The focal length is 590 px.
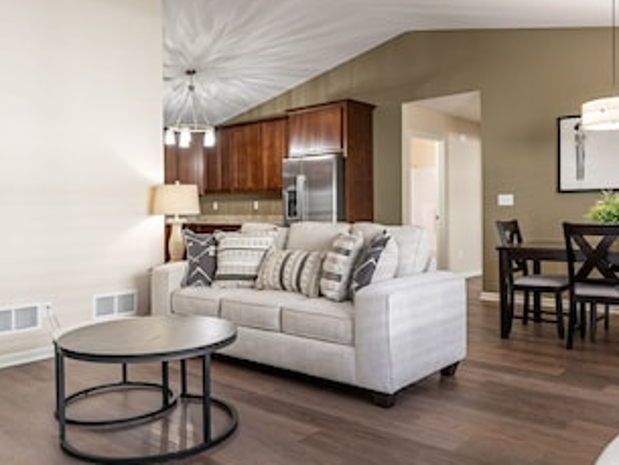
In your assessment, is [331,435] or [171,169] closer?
[331,435]

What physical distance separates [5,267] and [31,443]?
5.35 ft

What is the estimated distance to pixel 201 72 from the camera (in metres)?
7.20

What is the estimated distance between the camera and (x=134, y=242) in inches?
182

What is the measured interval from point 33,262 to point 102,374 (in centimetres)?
96

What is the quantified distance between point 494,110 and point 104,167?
4.01 meters

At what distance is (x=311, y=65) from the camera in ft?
24.6

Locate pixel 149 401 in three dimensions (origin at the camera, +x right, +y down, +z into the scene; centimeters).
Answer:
(-84, 88, 313)

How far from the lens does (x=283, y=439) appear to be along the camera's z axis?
260 cm

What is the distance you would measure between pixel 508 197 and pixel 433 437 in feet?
13.2

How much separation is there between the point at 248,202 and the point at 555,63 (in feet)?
15.1

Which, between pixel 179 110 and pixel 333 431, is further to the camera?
pixel 179 110

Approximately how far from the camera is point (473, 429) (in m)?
2.71

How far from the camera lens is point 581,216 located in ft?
18.8

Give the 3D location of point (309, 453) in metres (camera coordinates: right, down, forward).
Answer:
(0.00, 0.90, 2.46)

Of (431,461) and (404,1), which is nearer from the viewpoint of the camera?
(431,461)

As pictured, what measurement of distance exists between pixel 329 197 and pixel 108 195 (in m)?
3.15

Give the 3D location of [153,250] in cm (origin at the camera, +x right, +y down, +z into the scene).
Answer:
(-126, 14, 478)

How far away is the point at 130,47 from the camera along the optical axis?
4.49 metres

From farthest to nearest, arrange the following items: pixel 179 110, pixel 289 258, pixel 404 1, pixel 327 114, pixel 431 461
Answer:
1. pixel 179 110
2. pixel 327 114
3. pixel 404 1
4. pixel 289 258
5. pixel 431 461

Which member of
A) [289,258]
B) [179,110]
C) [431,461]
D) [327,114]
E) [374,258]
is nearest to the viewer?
[431,461]

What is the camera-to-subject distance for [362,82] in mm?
7425

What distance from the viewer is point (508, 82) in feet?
20.0
